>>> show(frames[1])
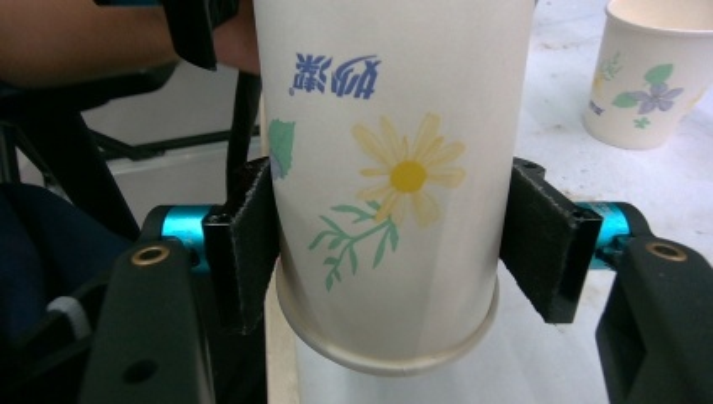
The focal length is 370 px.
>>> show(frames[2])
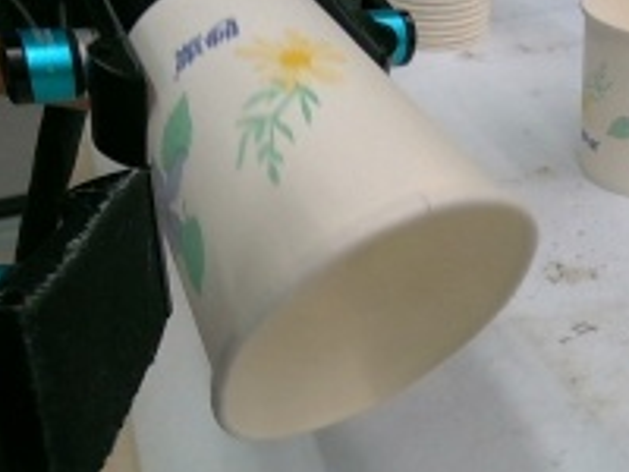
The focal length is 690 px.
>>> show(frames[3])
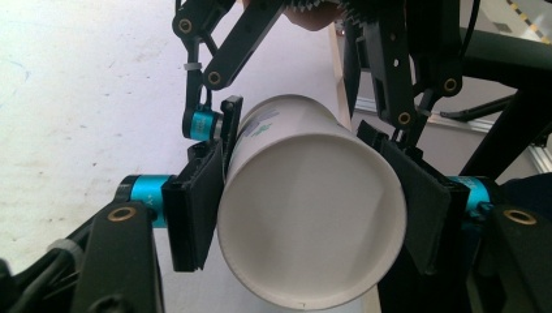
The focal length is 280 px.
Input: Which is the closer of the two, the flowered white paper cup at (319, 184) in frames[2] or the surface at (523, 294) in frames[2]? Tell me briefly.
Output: It looks like the flowered white paper cup at (319, 184) in frames[2] is nearer.
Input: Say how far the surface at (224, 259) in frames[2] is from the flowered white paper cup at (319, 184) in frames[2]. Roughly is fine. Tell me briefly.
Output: It's about 2 centimetres.
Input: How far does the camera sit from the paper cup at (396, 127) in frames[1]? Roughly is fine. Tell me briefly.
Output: It's roughly 7 centimetres from the lens.
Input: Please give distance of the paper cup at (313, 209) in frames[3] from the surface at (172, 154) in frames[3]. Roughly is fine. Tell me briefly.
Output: Looks like 18 centimetres.
